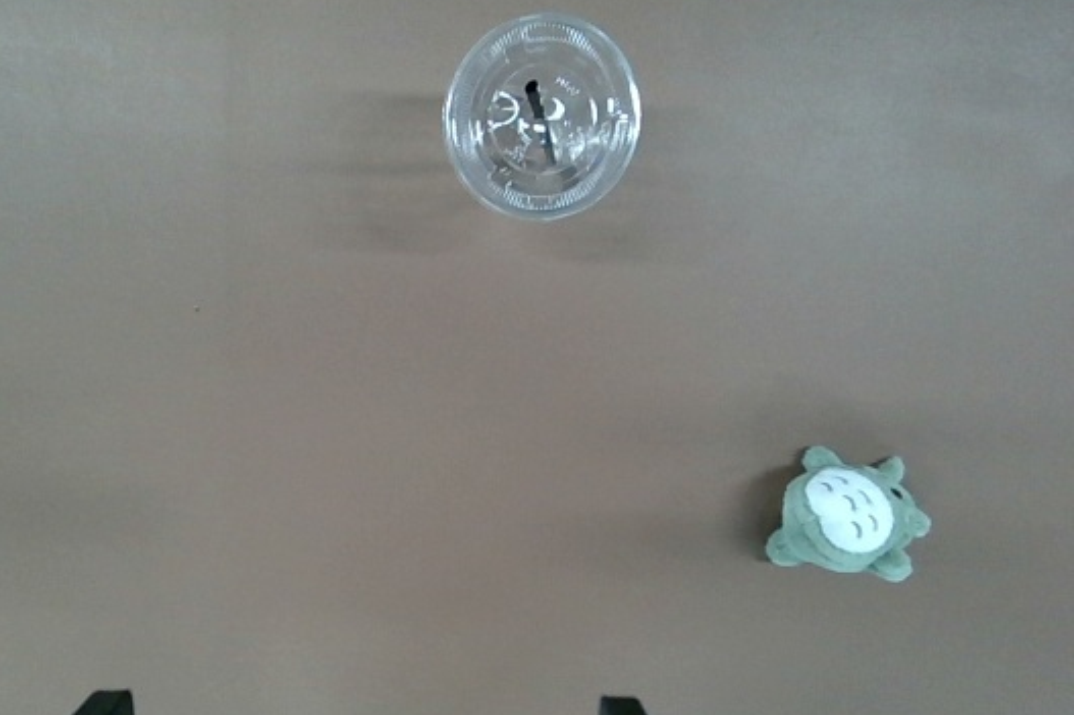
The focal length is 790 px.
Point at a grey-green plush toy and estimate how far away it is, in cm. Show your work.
Position in the image: (854, 518)
Edge pixels: (843, 572), (858, 467)
Size in the image = √((858 − 843)² + (572 − 467)²) = 106 px
True size ≈ 7.4 cm
Distance from the camera = focal length × true size / size in the image = 790 × 7.4 / 106 = 55.2 cm
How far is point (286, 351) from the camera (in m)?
0.57
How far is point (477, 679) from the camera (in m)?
0.64
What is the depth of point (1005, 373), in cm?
57.0
